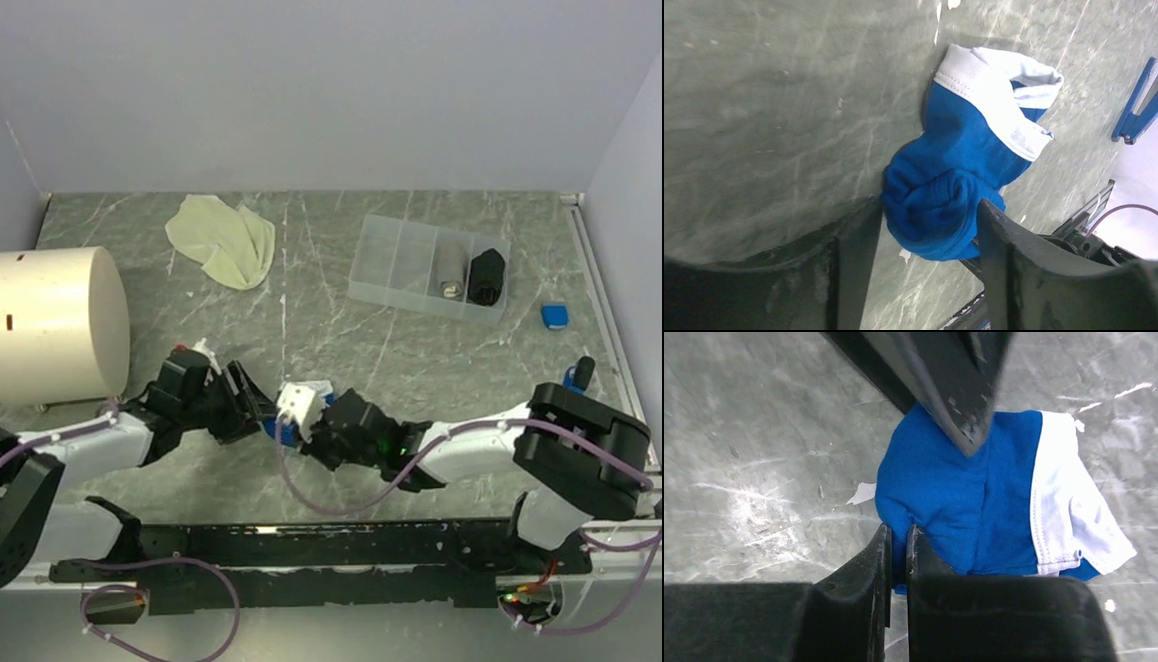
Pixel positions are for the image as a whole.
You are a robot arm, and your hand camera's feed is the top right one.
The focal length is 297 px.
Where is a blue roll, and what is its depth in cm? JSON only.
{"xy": [950, 186], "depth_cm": 14.4}
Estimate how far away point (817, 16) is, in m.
0.099
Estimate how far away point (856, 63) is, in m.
0.116
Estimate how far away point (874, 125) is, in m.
0.133
